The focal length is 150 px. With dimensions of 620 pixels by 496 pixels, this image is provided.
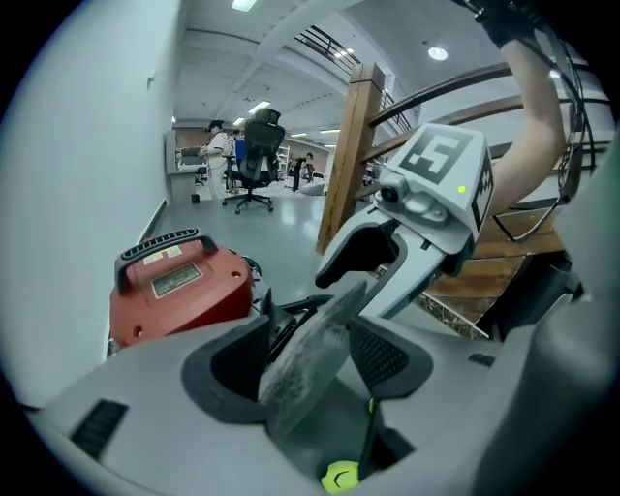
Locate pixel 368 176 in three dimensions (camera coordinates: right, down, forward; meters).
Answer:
(1.890, -2.218, 4.230)

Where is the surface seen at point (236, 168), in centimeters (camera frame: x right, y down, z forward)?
(-85.0, -91.8, 149.7)

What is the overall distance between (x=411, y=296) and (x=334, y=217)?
0.86m

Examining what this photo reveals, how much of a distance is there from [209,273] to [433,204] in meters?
0.24

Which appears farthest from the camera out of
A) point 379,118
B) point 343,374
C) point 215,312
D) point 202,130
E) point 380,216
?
point 202,130

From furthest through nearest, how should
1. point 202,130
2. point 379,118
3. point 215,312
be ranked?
point 202,130 → point 379,118 → point 215,312

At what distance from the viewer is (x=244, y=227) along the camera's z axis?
51.24 inches

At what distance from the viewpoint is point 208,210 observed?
1.54 metres

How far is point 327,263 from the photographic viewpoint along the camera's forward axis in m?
0.16

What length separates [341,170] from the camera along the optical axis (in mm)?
797

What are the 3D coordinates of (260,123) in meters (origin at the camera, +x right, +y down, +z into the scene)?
(-0.496, -1.239, 1.180)

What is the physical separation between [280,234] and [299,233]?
7.29 inches

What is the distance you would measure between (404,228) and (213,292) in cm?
20.1

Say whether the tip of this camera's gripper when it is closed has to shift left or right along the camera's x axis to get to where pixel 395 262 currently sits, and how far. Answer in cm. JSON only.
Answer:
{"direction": "right", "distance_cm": 6.4}

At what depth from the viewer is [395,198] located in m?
0.12

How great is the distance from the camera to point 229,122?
4059 mm

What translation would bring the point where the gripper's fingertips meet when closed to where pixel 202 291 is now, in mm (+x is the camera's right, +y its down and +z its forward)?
(-122, -5, 24)

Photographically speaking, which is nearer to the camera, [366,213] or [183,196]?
[366,213]

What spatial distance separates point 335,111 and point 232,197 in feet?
12.91

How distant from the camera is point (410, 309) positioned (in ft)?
2.30

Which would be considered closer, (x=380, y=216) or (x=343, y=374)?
(x=380, y=216)

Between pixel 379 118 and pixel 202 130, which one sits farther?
pixel 202 130

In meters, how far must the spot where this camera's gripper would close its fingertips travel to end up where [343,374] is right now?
0.51

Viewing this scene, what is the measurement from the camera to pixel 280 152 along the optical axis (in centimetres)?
466.1

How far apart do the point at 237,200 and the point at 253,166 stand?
0.61m

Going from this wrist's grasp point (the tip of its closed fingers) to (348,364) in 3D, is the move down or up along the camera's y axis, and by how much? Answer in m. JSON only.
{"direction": "down", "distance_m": 0.381}

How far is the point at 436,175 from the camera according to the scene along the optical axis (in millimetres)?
87
